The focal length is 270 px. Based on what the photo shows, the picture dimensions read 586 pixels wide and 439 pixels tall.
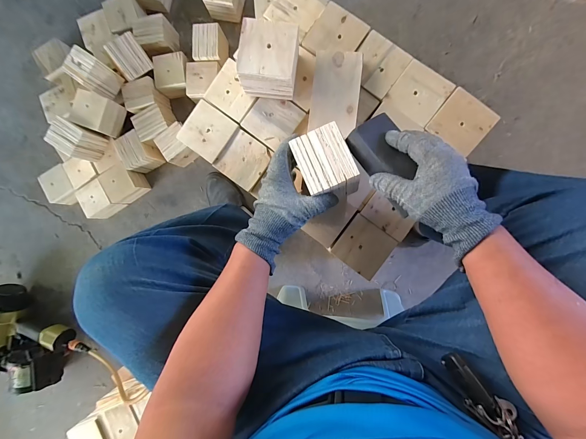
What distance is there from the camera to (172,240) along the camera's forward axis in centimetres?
41.7

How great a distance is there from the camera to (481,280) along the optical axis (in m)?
0.30

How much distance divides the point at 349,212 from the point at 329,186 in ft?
0.45

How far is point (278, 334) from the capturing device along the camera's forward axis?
378 millimetres

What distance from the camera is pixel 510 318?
0.923ft

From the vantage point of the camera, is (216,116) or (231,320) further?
(216,116)

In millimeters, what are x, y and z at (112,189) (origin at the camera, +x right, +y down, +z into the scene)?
(-546, -91, 815)

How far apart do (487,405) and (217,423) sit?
0.971ft

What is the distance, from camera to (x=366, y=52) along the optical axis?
0.49m

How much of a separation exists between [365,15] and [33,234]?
4.272 feet

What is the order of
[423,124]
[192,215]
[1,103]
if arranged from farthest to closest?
[1,103] > [192,215] > [423,124]

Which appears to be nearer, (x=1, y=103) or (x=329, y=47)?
(x=329, y=47)

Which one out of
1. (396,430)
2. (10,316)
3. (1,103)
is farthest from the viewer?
(1,103)

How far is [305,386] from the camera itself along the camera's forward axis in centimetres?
32.6

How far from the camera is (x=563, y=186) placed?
13.58 inches

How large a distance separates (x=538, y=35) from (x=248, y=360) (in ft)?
3.48

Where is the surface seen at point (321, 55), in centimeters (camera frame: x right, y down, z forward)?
(5.1, -29.2, 47.9)

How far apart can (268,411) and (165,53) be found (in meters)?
0.95

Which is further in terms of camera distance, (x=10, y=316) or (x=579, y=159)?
(x=10, y=316)

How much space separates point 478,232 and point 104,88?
941 millimetres

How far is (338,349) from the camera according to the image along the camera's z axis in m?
0.36

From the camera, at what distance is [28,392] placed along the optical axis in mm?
837

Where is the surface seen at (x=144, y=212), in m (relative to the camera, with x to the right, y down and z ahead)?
(-0.485, -0.022, 0.882)
